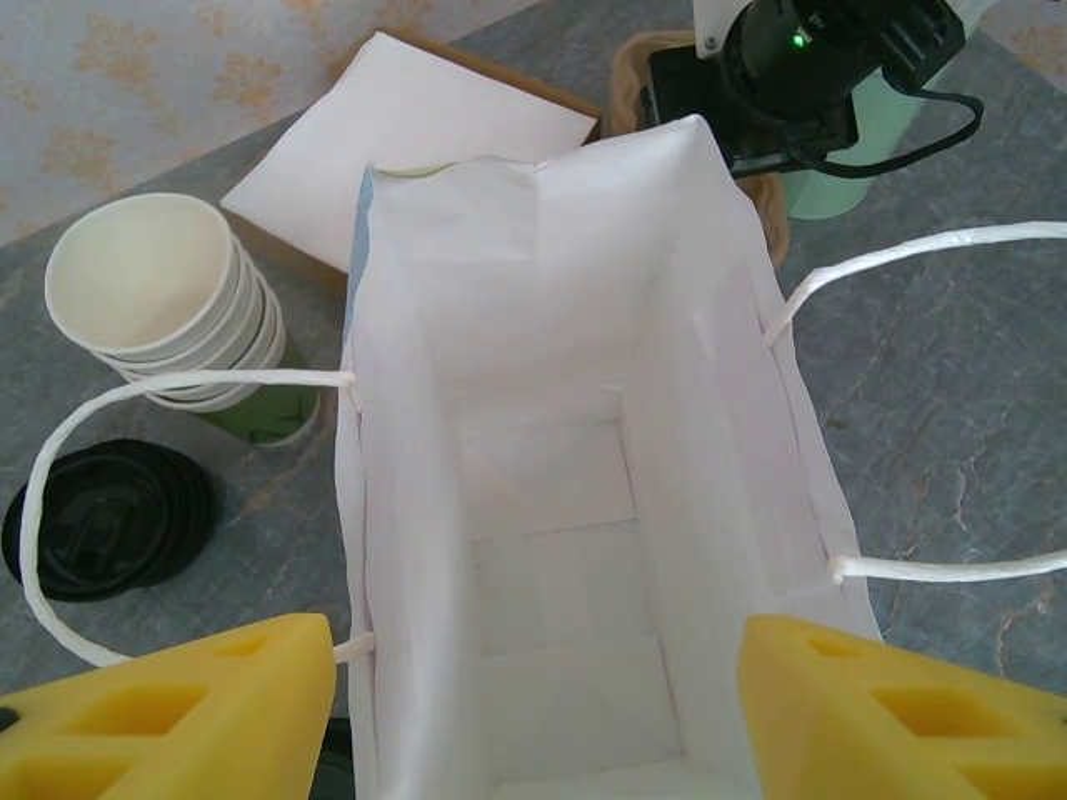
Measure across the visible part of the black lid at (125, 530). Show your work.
Physical size ≈ 8.8 cm
Edges: (125, 440), (125, 589)
Size in the image = 589 − 440 = 149 px
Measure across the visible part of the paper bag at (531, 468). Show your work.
Physical size ≈ 12.3 cm
Edges: (337, 480), (826, 451)
Size in the image = √((826 − 337)² + (480 − 451)²) = 490 px
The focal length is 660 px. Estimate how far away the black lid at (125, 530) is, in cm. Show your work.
Depth = focal length × physical size ÷ size in the image = 660 × 8.8 ÷ 149 = 39.0 cm
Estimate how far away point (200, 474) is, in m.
0.42
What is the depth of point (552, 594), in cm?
40.6
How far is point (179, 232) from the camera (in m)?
0.32
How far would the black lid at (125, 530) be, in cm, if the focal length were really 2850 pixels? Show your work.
Depth = focal length × physical size ÷ size in the image = 2850 × 8.8 ÷ 149 = 168.3 cm
